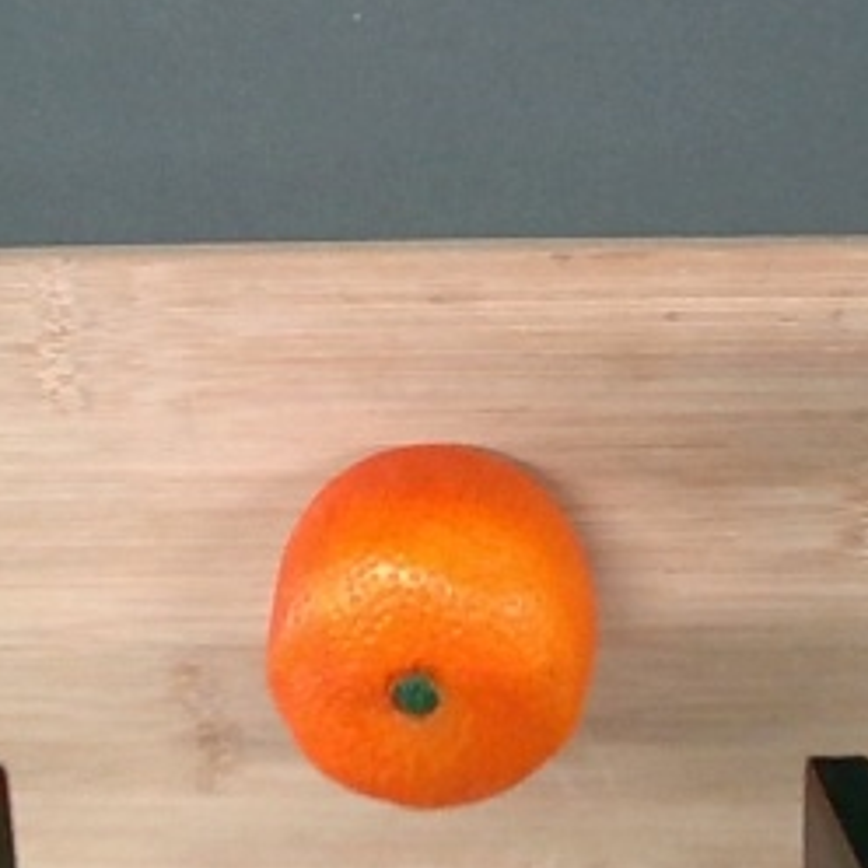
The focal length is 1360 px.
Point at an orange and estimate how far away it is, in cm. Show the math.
Position in the image: (432, 652)
Opposite edges: (430, 446), (430, 806)
Size in the image = 806 − 446 = 360 px
Real size ≈ 7.2 cm
Distance from the camera = focal length × real size ÷ size in the image = 1360 × 7.2 ÷ 360 = 27.2 cm
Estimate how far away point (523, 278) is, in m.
0.292
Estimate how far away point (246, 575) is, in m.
0.309
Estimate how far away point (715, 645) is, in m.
0.309
